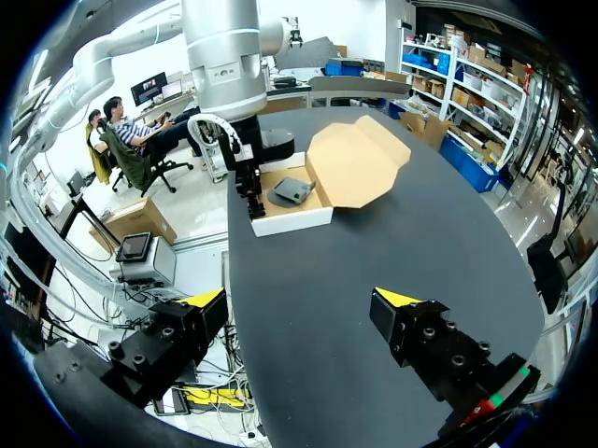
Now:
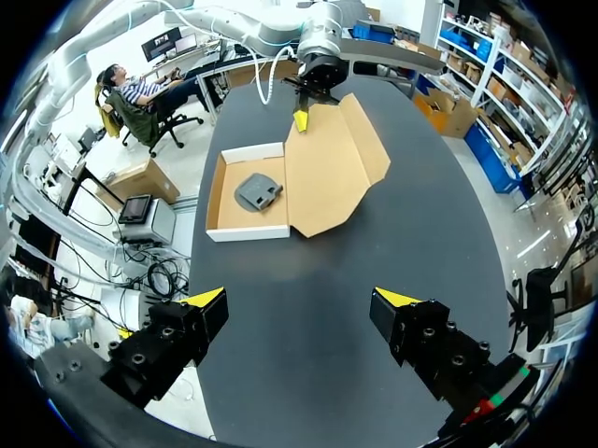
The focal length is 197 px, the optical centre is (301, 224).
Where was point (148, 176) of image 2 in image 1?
[146, 215]
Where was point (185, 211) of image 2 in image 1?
[185, 252]
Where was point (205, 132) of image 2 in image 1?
[196, 177]
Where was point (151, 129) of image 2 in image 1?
[144, 172]
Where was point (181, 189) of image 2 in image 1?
[178, 232]
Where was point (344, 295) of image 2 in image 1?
[393, 261]
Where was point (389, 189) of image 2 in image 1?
[398, 180]
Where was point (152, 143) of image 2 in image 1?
[145, 187]
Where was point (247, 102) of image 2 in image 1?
hidden
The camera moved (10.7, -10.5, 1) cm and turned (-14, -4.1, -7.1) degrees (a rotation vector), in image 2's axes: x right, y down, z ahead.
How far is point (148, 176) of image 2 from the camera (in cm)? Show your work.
Same point in image 1: (146, 215)
Lens distortion: too large to triangulate
Depth by eye ≈ 94.0 cm
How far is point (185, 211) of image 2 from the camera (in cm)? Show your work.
Same point in image 1: (185, 252)
Lens distortion: too large to triangulate
Depth by eye ≈ 116.1 cm
